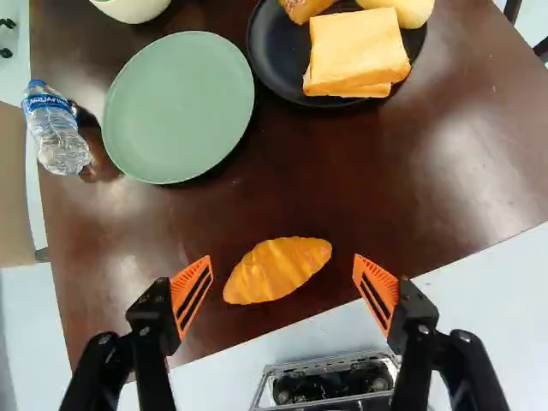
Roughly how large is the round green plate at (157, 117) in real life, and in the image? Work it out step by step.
Real span ~ 25.3 cm
Edges: (104, 144), (250, 71)
Apparent span = sqrt((250 - 104)**2 + (144 - 71)**2) = 163 px
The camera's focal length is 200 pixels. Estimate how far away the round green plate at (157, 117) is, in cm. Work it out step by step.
Depth = focal length * real span / apparent span = 200 * 25.3 / 163 = 31.0 cm
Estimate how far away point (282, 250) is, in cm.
23.5
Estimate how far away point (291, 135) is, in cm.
29.5
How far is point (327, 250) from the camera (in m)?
0.240
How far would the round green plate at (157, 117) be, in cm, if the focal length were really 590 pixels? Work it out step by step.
Depth = focal length * real span / apparent span = 590 * 25.3 / 163 = 91.6 cm
